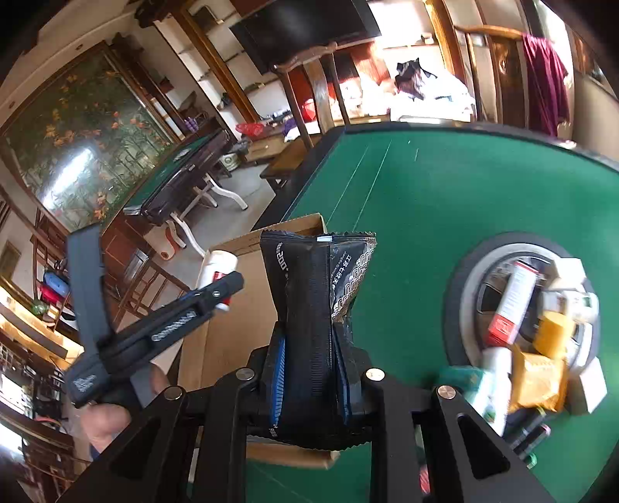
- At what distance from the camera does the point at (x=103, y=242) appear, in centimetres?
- 190 centimetres
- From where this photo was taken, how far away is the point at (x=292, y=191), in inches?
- 18 inches
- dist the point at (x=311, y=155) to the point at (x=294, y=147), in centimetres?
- 86 centimetres
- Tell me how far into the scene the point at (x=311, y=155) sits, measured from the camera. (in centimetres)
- 52 centimetres
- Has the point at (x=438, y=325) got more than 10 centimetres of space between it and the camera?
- yes
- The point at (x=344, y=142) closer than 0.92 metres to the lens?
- yes
